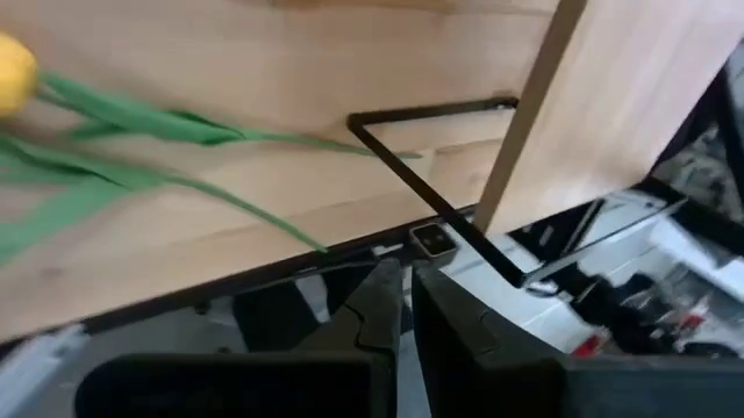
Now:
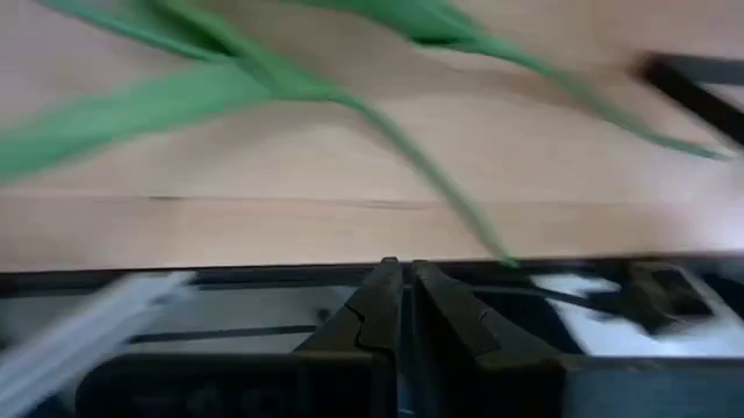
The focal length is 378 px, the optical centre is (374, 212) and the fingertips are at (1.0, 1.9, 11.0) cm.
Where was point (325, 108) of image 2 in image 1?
[161, 187]
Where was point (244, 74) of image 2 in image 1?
[106, 183]
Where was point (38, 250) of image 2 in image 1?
out of view
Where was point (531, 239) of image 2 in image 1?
[331, 231]
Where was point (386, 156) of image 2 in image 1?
[211, 203]
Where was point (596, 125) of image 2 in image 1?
[342, 156]
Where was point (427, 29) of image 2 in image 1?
[208, 135]
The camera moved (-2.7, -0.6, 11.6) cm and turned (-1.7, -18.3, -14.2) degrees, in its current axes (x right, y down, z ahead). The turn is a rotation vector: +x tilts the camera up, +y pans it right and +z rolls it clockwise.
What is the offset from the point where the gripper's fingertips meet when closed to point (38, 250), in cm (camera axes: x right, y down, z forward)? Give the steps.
In image 1: out of view, so can't triangulate
Depth by eye ≈ 18.3 cm
Right of the camera ≈ -16.5 cm
Down from the camera ≈ 1.9 cm
From the fingertips = (right, down, depth) − fingertips = (-16.5, 1.9, 18.3) − (1.0, 1.9, 11.0) = (-17.5, 0.0, 7.3) cm
If I closed now, would that point be between the fingertips? no
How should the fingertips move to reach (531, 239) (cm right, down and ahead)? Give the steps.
In image 1: (331, 231)
Lens distortion: small
Corrected for the turn = (331, 231) rotated by (1.7, 18.3, 14.2) degrees = (450, 224)
Shift in x = 450 − 531 = -81 px
Pixels from centre = 450 − 374 = 76 px
Depth = (focal length × move right − pixels from centre × move ahead) ÷ shift = (378 × (-2.7) − 76 × 11.6) ÷ (-81) = (-1020.6 − 881.6) ÷ (-81) = -1902.2 ÷ (-81) = 23.5 cm
Right of the camera = (x − centre x) × depth ÷ focal length = (531 − 374) × 23.5 ÷ 378 = 9.8 cm
Down from the camera = (y − centre y) × depth ÷ focal length = (239 − 212) × 23.5 ÷ 378 = 1.7 cm
From the fingertips = (right, down, depth) − fingertips = (9.8, 1.7, 23.5) − (1.0, 1.9, 11.0) = (8.8, -0.2, 12.5) cm
If I closed now, would that point be between the fingertips? no
